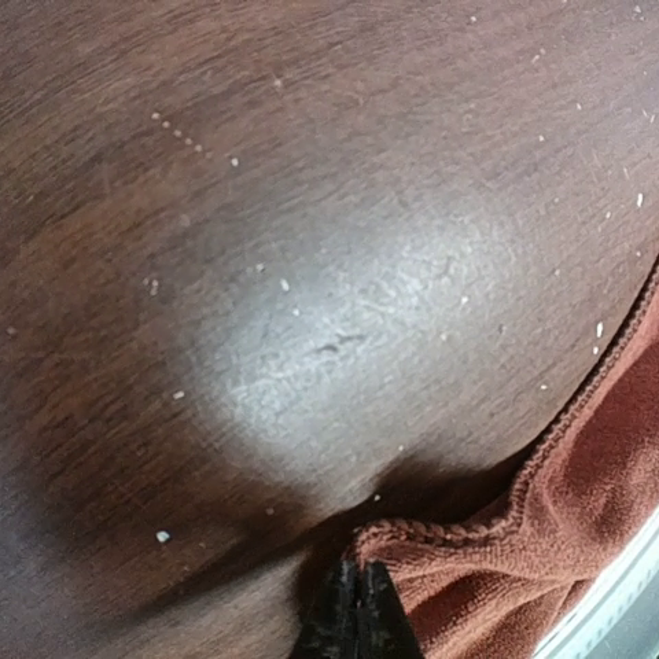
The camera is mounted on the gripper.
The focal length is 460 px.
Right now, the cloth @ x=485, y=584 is 2.0 inches from the gripper tips.
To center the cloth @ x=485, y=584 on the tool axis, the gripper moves 1.5 inches to the right and 1.1 inches down.
